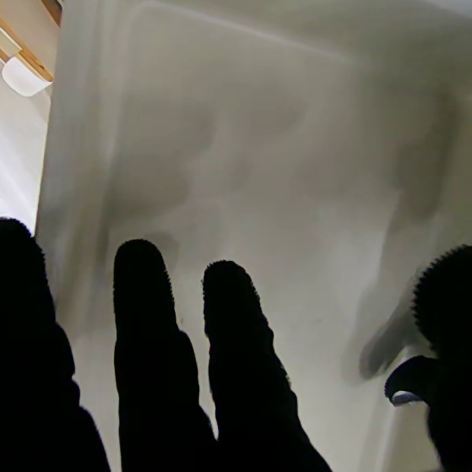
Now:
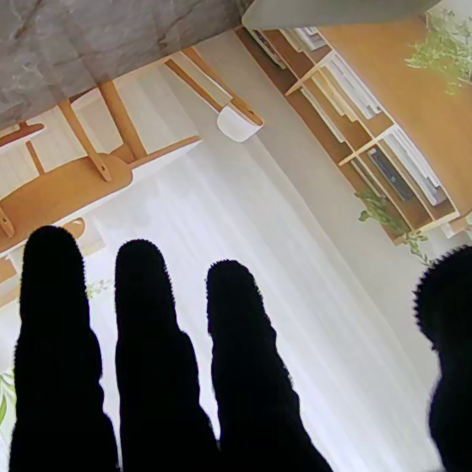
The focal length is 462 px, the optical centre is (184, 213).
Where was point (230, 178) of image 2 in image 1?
[14, 133]
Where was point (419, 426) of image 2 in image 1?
hidden
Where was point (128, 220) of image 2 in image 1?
out of view
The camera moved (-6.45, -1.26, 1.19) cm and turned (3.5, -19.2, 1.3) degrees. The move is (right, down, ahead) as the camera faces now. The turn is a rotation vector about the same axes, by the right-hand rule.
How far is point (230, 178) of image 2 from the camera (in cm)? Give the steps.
Match in image 1: (14, 133)
Lens distortion: small
With the camera's turn undone = (14, 133) rotated by (-3.5, 19.2, -1.3) degrees = (175, 168)
Shift in x = 175 − 230 = -55 px
Pixels from centre = 175 − 184 = -9 px
Depth = (focal length × move right − pixels from centre × move ahead) / shift = (462 × (-6.45) − (-9) × 1.19) / (-55) = (-2979.9 − (-10.71)) / (-55) = -2969.19 / (-55) = 54.0 cm
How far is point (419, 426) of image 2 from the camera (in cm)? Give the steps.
Match in image 1: hidden, so can't triangulate
Estimated depth ≈ 48.7 cm
